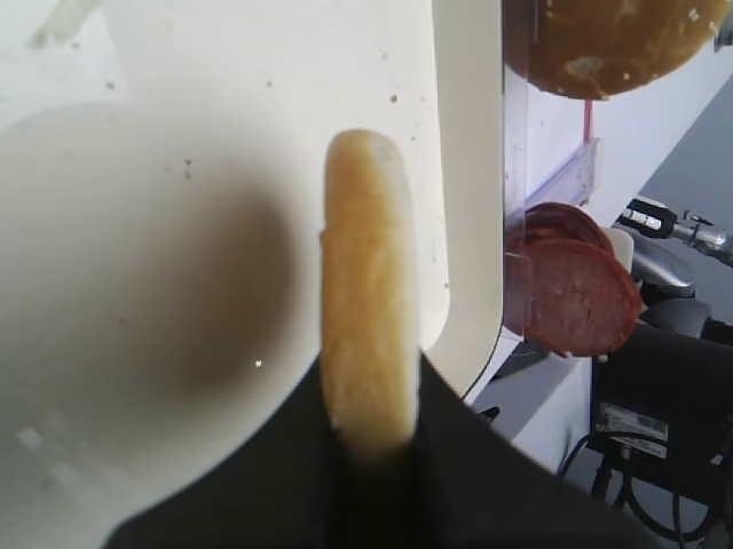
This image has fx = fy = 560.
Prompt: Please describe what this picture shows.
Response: A close view from a gripper shows a piece of bread held above a crumb-strewn cream tray, with round reddish slices, another bun and robotic equipment at the right.

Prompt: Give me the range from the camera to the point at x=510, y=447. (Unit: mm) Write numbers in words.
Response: seventy-five millimetres

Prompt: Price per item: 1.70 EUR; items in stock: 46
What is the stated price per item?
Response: 1.70 EUR

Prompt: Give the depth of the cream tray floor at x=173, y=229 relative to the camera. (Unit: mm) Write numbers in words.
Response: one hundred forty millimetres

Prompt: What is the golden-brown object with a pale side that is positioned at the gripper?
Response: A piece of bread bun

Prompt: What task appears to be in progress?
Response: Assembling a sandwich or burger

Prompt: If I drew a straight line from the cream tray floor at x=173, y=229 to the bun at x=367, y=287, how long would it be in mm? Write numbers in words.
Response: seventy-nine millimetres

